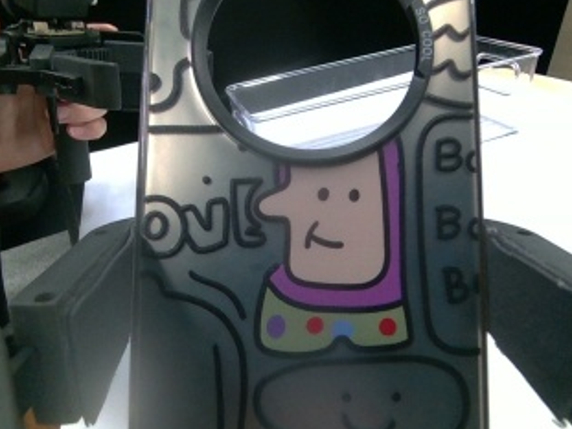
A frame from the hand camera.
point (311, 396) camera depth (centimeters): 7
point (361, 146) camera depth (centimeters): 8
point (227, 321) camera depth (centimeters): 8
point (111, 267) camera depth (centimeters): 7
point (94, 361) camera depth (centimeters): 7
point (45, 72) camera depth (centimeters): 20
